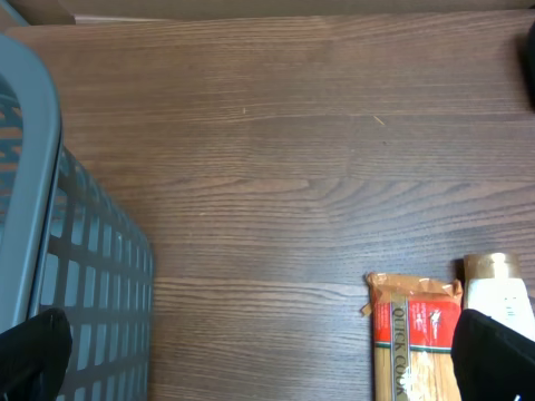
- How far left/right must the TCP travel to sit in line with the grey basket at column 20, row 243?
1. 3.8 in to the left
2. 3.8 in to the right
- 1
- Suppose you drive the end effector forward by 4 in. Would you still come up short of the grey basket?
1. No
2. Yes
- 1
